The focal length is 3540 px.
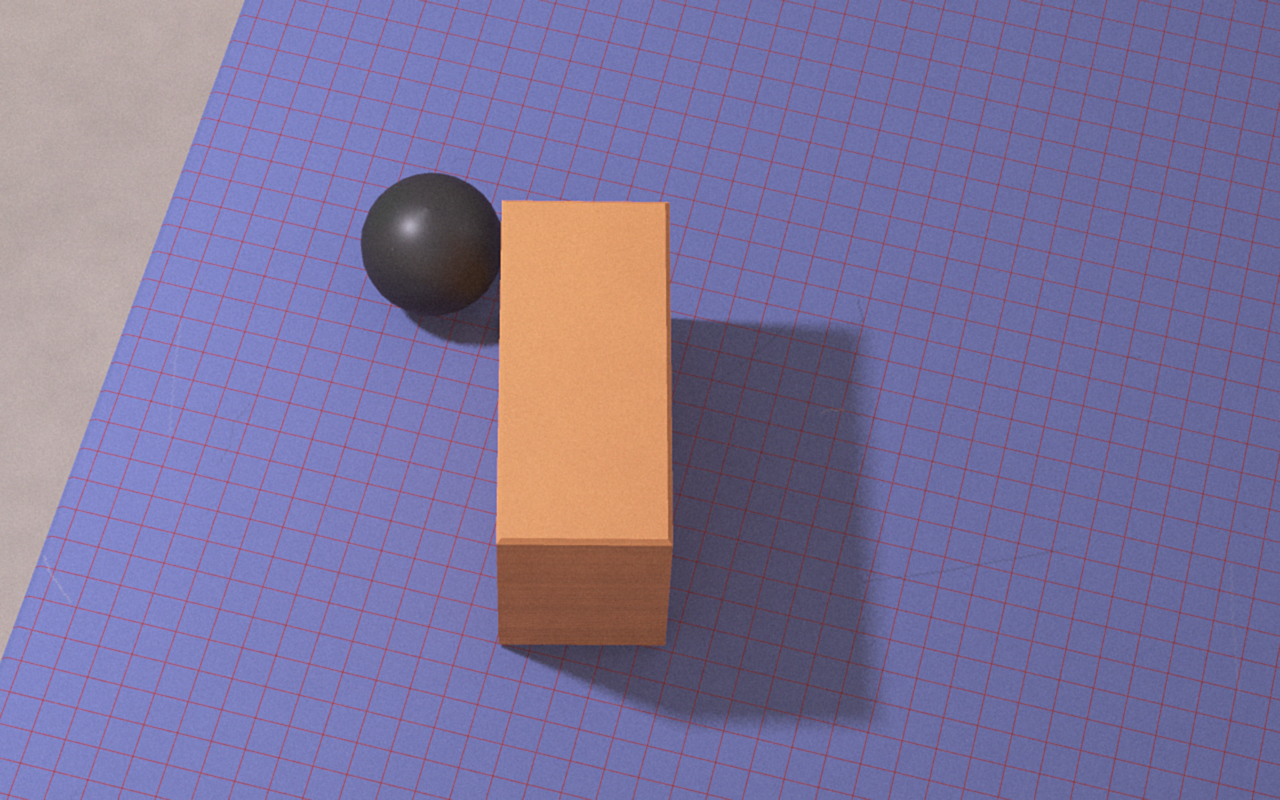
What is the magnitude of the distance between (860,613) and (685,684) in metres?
0.06

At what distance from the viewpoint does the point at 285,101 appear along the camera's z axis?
1.14 metres

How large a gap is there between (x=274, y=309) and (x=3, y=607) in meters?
0.70

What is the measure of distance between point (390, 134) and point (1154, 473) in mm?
265

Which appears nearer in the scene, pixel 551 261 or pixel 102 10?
pixel 551 261

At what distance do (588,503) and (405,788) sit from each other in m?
0.10

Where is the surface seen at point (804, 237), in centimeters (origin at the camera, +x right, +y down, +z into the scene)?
(5.2, -5.1, 111.9)

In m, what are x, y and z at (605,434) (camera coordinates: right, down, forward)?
(-0.010, 0.010, 1.005)

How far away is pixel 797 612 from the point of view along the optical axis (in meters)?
1.06

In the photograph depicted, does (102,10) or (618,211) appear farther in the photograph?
(102,10)

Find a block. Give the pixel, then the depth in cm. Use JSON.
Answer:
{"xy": [584, 424], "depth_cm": 100.6}

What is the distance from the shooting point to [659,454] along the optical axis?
100.2 centimetres

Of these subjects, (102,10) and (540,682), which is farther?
(102,10)

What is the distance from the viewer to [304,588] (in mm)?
1057

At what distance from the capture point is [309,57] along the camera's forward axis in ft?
3.76

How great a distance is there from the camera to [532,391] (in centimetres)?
101.1

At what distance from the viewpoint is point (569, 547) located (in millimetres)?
991

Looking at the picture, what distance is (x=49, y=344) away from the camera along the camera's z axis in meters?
1.83
